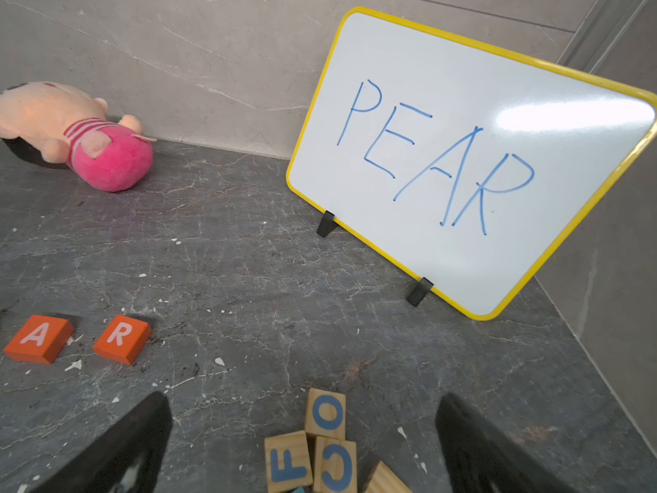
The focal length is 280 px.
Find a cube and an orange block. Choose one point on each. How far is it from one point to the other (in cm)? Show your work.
Cube: at (324, 423), depth ~ 20.8 cm
Orange block: at (119, 344), depth ~ 22.3 cm
Gap across the image ~ 17.2 cm
Depth gap = 22.3 - 20.8 = 1.5 cm
Straight-line distance = sqrt(gap across the image**2 + depth gap**2) = sqrt(17.2**2 + 1.5**2) = 17.3 cm
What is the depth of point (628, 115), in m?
0.214
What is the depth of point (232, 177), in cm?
42.0
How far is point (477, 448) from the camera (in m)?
0.074
